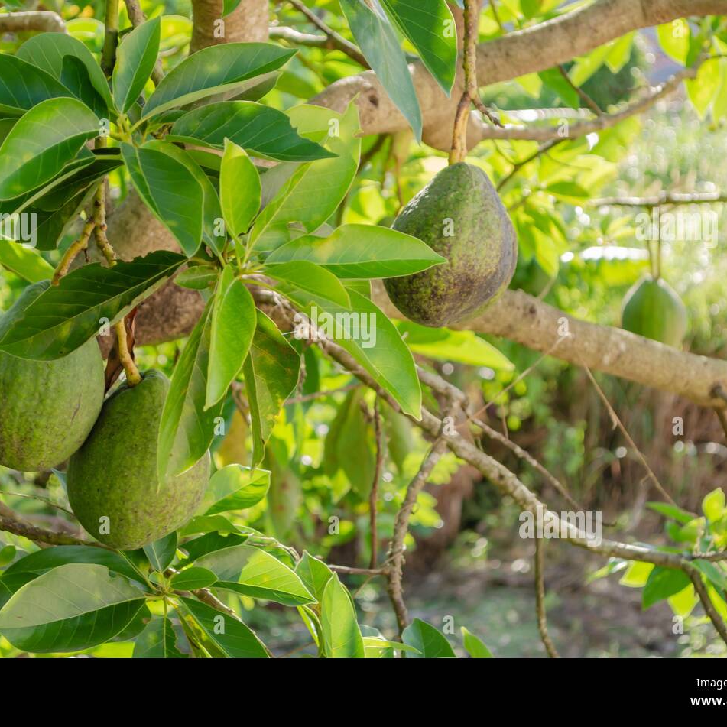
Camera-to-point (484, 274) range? The camera is 1073 millimetres from point (484, 274).
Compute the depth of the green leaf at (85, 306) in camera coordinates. Close to 939 millimetres.
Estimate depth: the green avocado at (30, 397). Estimated at 977 millimetres.
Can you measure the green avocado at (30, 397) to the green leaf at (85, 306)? ~83 millimetres
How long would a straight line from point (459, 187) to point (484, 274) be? It comes to 66 millimetres.
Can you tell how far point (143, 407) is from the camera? It's roughly 1005 millimetres from the lens.
